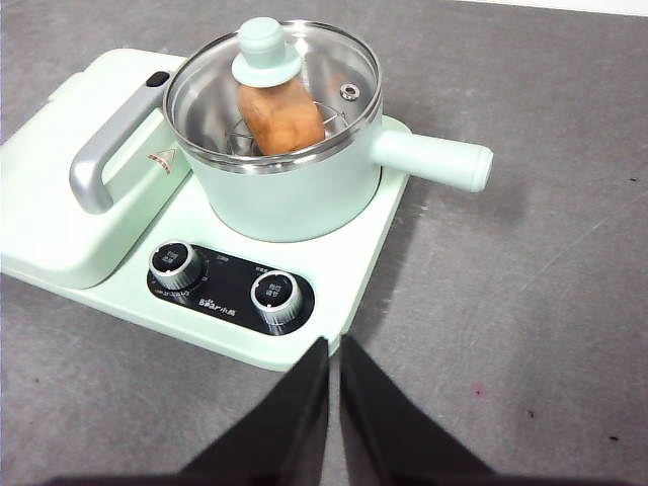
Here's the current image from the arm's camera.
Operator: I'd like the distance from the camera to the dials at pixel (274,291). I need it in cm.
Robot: approximately 31.4 centimeters
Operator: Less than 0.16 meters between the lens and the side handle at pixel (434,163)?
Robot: no
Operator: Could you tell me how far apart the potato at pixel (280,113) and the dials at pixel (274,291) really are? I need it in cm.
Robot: approximately 12.7 centimeters
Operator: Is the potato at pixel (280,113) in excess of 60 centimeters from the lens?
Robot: no
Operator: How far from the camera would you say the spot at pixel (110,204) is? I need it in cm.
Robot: approximately 35.1 centimeters
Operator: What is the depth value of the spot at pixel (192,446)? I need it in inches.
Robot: approximately 13.1 inches
